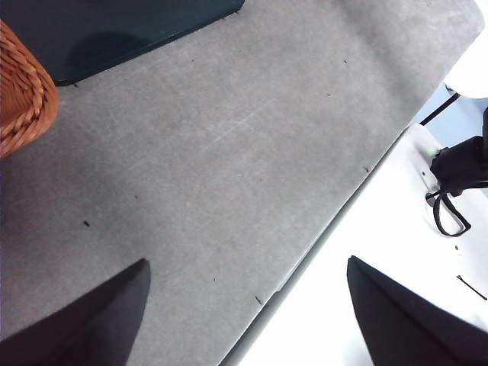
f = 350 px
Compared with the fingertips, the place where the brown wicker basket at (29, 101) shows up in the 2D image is higher.
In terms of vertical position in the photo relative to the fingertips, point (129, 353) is further down.
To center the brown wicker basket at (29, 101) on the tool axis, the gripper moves 5.6 inches left and 1.7 inches up.
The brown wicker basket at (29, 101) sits 7.6 inches from the gripper's fingertips.
